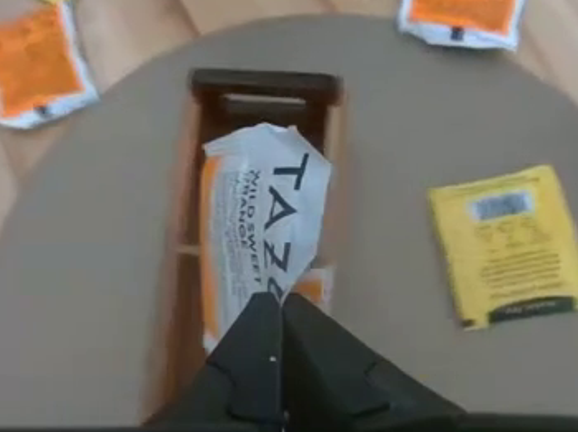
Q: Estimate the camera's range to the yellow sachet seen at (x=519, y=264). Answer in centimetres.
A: 26.8 centimetres
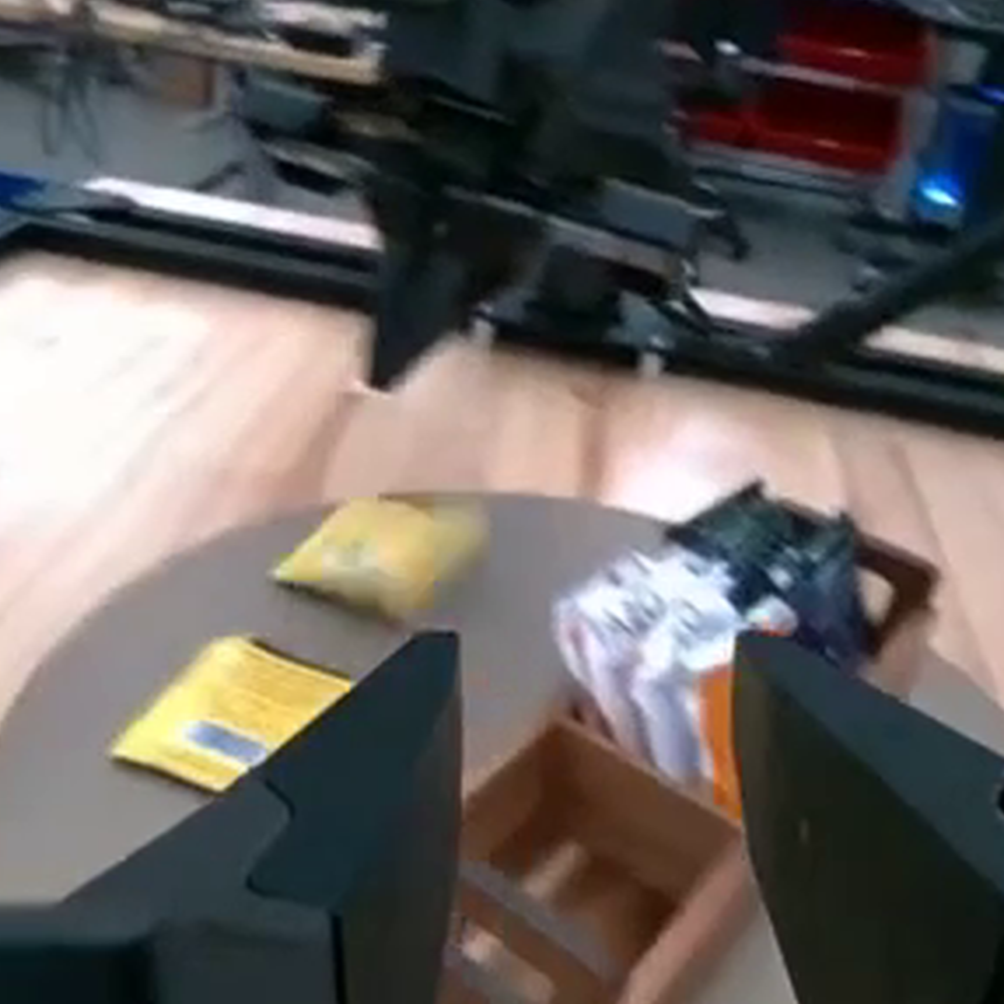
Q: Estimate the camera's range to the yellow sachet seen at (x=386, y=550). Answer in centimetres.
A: 47.4 centimetres
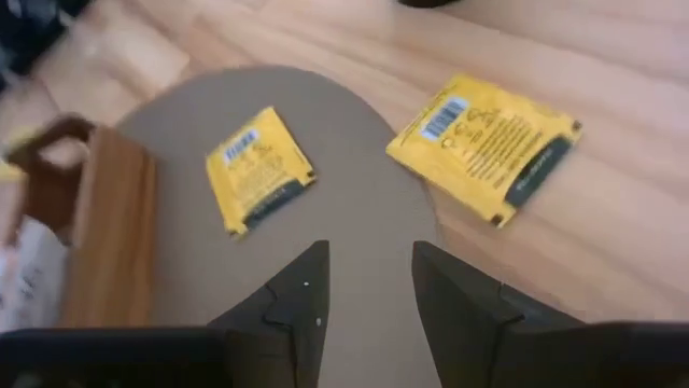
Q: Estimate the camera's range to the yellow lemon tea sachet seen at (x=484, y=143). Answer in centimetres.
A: 17.6 centimetres
